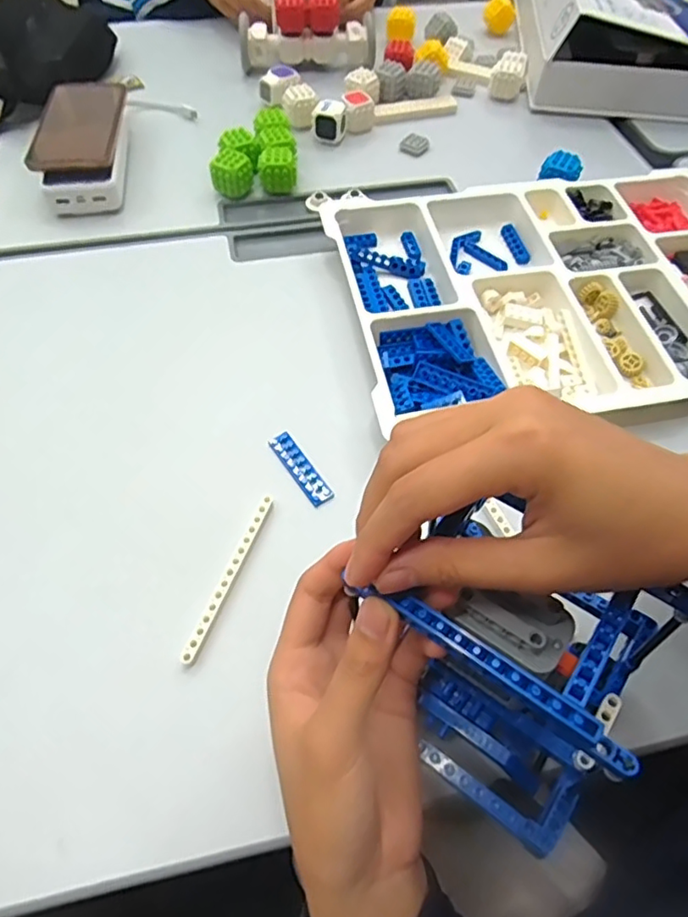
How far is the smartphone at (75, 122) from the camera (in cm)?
57.7
